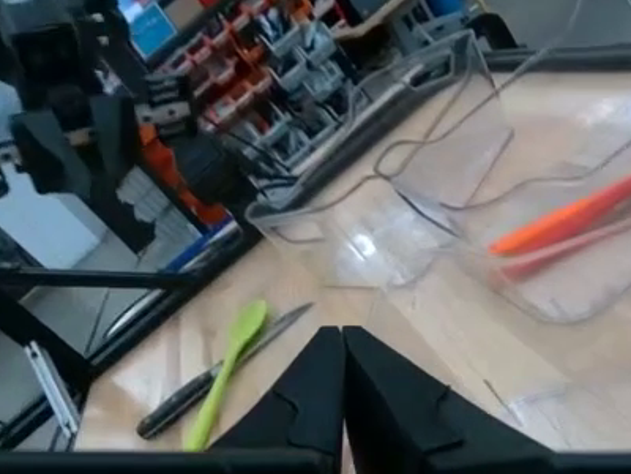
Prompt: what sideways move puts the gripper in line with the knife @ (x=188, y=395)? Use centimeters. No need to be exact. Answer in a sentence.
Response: With respect to the gripper tips, the lateral displacement of the knife @ (x=188, y=395) is 11 cm to the left.

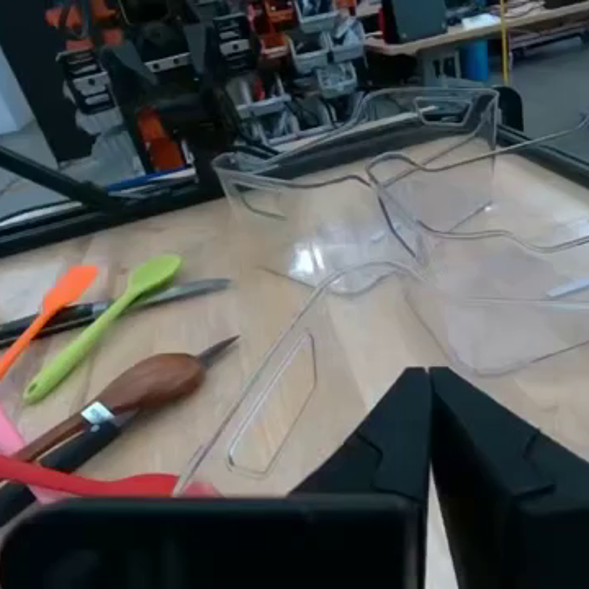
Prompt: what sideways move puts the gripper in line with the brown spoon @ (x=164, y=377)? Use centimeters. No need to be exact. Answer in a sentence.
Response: With respect to the gripper tips, the lateral displacement of the brown spoon @ (x=164, y=377) is 15 cm to the left.

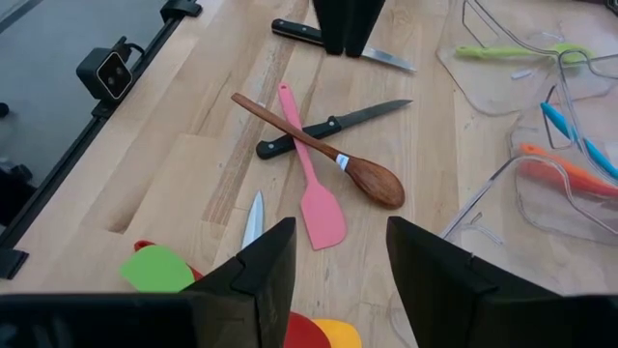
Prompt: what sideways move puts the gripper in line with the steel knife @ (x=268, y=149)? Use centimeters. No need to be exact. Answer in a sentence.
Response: With respect to the gripper tips, the lateral displacement of the steel knife @ (x=268, y=149) is 6 cm to the left.

